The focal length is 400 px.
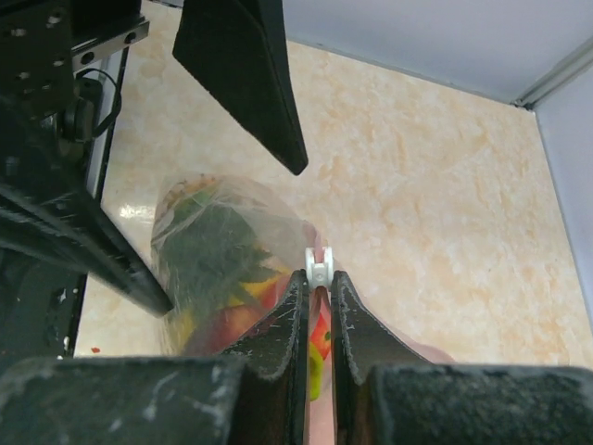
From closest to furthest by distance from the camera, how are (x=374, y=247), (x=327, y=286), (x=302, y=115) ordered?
(x=327, y=286)
(x=374, y=247)
(x=302, y=115)

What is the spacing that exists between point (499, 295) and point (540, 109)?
0.433m

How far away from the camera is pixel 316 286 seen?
130 millimetres

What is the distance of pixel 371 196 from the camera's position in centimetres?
54.0

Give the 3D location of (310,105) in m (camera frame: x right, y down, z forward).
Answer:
(0.021, -0.164, 0.562)

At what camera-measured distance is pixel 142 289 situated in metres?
0.130

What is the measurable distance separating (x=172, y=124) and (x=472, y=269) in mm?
440

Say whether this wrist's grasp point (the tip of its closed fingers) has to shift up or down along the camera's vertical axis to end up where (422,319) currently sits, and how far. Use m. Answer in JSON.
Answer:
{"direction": "down", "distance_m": 0.102}

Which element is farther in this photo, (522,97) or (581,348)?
(522,97)

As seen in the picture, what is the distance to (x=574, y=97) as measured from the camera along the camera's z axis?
687 mm

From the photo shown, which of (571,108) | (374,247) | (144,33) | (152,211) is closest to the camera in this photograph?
(144,33)

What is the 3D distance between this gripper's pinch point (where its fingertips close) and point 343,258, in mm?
348

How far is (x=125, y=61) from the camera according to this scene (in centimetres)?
49.7

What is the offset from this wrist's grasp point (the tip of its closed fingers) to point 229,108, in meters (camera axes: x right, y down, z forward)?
(-0.039, -0.072, 0.031)

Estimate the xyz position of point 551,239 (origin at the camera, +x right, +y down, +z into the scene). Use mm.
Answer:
(428, 29, 630)

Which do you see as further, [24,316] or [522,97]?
[522,97]

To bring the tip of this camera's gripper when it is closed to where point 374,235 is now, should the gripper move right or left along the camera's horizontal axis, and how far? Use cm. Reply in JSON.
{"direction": "right", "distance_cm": 9.3}

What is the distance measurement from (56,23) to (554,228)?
731 mm

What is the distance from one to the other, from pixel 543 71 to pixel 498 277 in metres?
0.437

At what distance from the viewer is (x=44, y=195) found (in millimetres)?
102

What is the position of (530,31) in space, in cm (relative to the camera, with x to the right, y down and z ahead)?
(39.1, -32.0, 63.1)

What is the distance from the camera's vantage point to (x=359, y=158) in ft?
1.827

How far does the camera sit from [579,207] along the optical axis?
0.658m

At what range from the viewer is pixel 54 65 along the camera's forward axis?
0.135 metres

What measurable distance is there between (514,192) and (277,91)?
613 mm

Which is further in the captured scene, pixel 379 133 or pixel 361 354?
pixel 379 133

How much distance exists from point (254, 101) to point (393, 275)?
15.29 inches
